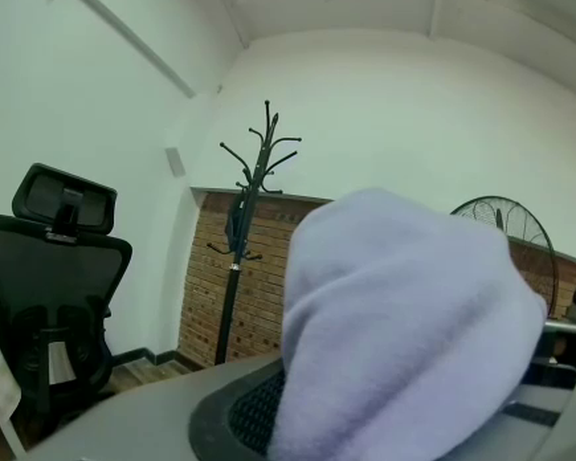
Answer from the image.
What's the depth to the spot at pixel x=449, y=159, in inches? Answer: 34.5 inches
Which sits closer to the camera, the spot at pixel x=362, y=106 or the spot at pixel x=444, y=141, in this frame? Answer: The spot at pixel x=444, y=141
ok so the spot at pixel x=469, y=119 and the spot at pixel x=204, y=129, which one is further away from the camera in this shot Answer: The spot at pixel x=204, y=129
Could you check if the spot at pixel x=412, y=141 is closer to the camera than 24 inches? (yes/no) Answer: No
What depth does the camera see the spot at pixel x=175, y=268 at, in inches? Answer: 55.3 inches
